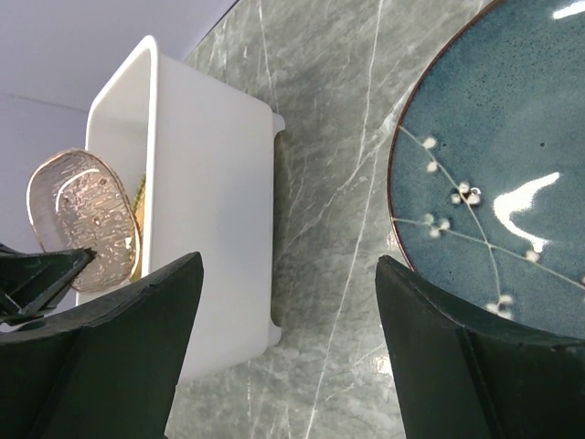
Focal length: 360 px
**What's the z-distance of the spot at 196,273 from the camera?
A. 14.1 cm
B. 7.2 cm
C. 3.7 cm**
A

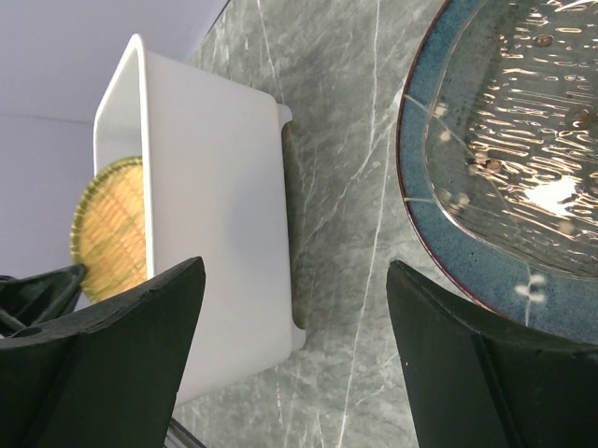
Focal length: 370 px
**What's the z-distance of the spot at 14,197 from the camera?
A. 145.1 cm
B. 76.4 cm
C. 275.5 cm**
B

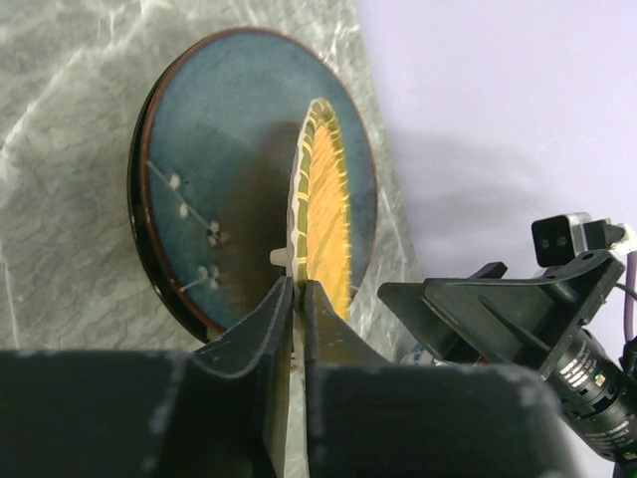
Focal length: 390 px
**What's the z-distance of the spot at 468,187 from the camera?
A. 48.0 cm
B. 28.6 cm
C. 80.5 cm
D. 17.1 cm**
A

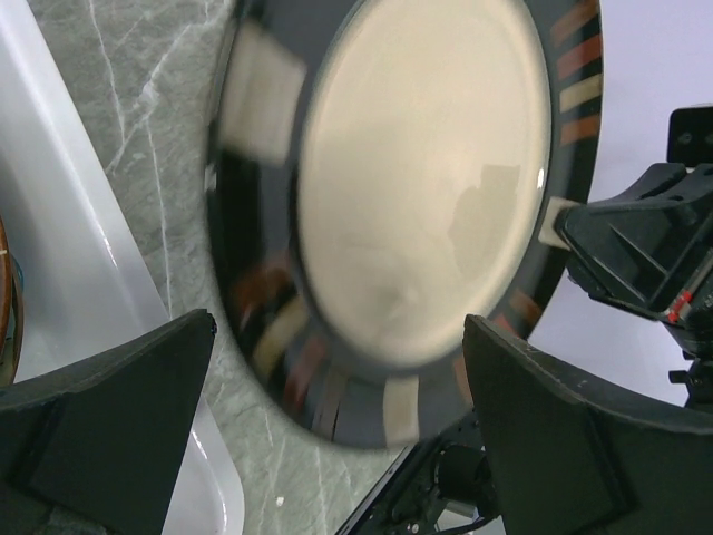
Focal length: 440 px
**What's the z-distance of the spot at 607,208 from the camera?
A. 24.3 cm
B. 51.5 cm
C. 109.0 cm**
A

